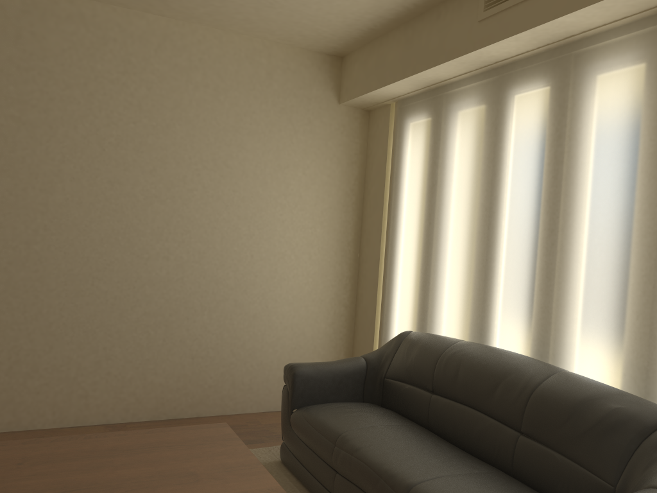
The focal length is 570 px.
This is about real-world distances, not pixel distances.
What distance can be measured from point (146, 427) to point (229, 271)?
1.29 metres

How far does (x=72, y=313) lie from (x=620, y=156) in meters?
3.56

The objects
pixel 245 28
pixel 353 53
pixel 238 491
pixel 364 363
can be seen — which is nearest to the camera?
pixel 238 491

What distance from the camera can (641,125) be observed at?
2.64 meters

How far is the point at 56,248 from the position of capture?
3944 mm

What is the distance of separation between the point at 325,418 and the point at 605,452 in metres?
1.46

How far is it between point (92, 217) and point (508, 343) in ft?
9.58

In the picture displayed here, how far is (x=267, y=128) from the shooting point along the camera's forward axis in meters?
4.58

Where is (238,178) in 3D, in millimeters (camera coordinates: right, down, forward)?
(-711, -534, 4491)

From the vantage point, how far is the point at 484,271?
353 centimetres

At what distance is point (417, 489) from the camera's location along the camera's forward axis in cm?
237

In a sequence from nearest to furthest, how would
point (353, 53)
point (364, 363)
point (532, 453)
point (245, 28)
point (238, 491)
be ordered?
point (238, 491) → point (532, 453) → point (364, 363) → point (245, 28) → point (353, 53)

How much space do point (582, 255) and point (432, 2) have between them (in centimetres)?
186

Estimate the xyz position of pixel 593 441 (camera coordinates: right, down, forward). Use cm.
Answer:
(108, 79, 231)

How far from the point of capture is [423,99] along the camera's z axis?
4.22m

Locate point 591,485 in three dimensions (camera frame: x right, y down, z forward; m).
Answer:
(1.05, 0.95, 2.26)

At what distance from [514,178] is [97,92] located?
9.48 ft

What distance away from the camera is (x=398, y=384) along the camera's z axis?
3.53 meters

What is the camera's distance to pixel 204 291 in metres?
4.41

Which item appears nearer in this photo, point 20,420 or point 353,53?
point 20,420

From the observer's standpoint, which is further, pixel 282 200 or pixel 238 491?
pixel 282 200

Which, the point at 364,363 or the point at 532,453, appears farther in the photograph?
the point at 364,363

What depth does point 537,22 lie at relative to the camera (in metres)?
2.88
